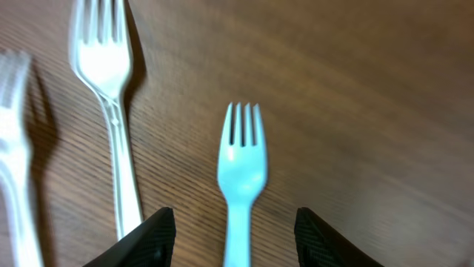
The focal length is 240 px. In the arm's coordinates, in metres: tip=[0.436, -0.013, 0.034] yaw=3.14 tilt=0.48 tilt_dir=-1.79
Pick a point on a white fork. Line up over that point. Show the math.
White fork: pixel (99, 48)
Spot straight below the gripper: (228, 196)
Gap right in the image ≈ -0.066 m
Gap up in the image ≈ 0.077 m
Image right, in the arm's axes = (cos(yaw), sin(yaw)) = (cos(3.14), sin(3.14)) = (-1.000, 0.002)
Image up, in the arm's axes = (-sin(yaw), cos(yaw)) = (-0.002, -1.000)
Move = gap right × image right + gap up × image up = -0.066 × (-1.000, 0.002) + 0.077 × (-0.002, -1.000) = (0.066, -0.077) m
Goal = tip + move = (0.436, -0.013) + (0.066, -0.077) = (0.502, -0.090) m
Length of the move = √(0.066² + (-0.077)²) = 0.101 m
Lined up already (within 0.02 m)? 0.101 ≥ 0.02, so no
